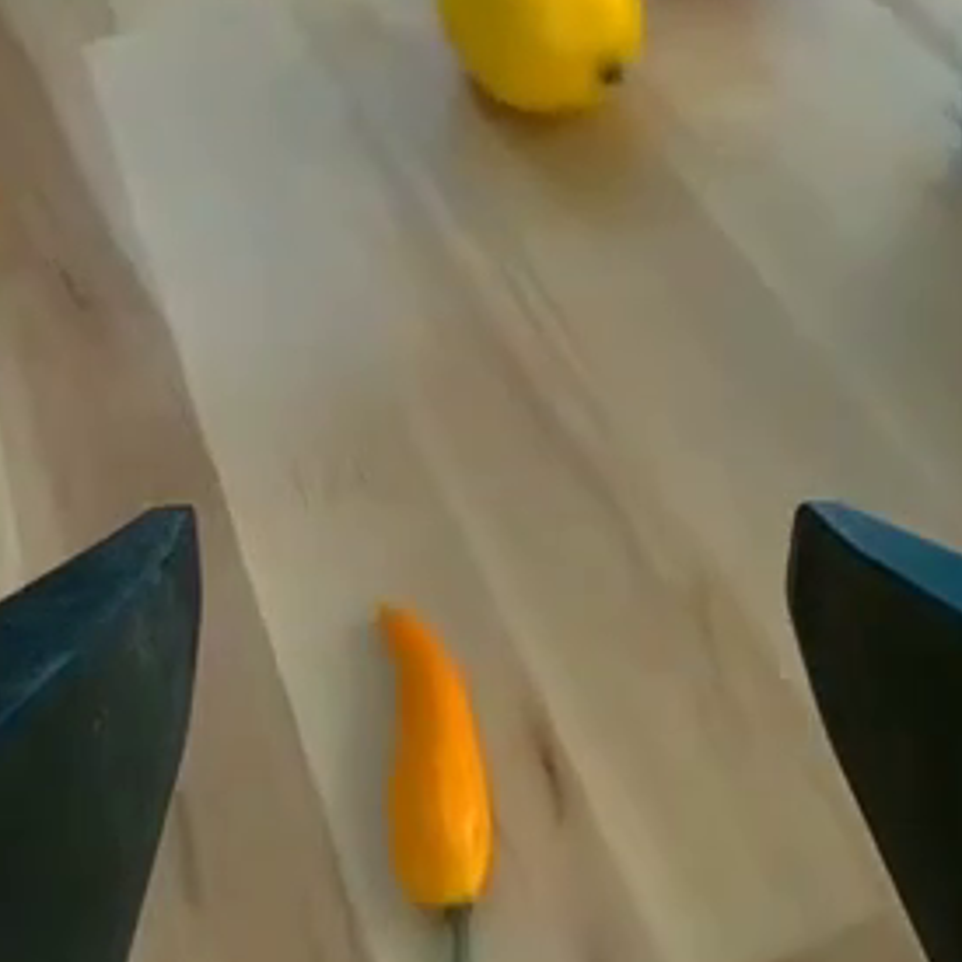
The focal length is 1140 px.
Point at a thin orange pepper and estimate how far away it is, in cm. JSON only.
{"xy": [439, 778], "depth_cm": 19.4}
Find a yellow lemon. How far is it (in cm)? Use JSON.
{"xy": [540, 5], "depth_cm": 28.4}
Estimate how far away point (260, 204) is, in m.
0.298
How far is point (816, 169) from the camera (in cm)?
29.1
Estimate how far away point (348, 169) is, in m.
0.305
